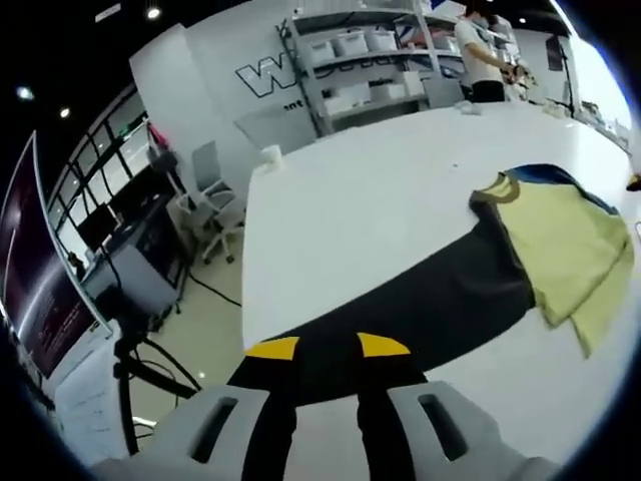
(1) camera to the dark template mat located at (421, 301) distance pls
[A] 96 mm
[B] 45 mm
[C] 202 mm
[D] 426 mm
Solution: C
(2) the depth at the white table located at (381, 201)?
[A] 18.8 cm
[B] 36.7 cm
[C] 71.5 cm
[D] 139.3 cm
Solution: B
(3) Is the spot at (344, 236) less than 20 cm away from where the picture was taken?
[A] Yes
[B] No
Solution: B
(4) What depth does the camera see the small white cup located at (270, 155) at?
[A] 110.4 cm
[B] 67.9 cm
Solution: B
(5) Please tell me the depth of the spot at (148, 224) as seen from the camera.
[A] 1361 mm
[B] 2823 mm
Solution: A
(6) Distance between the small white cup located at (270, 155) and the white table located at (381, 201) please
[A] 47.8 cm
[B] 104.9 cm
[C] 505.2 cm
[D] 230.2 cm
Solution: A
